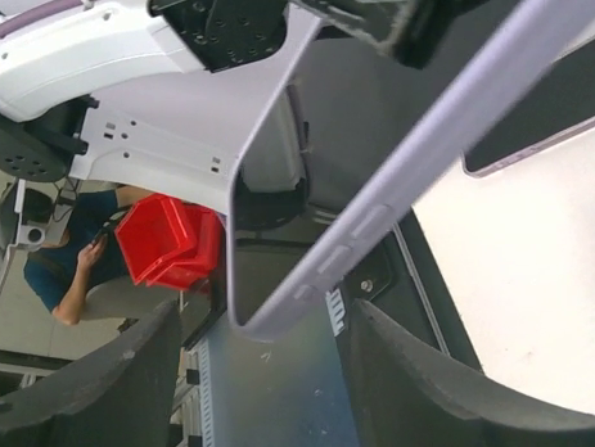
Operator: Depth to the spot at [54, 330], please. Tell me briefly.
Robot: I'd estimate 2.622 meters.
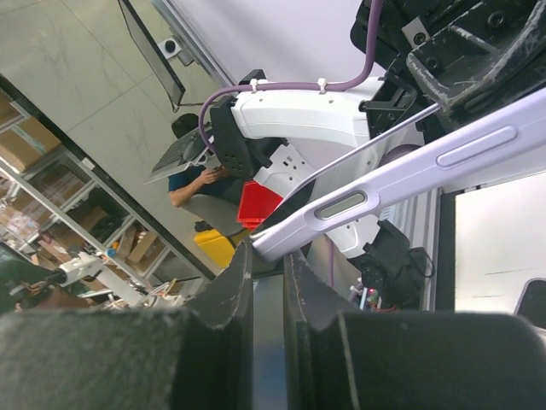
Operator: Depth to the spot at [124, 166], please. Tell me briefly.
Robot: I'd estimate 2.589 meters.
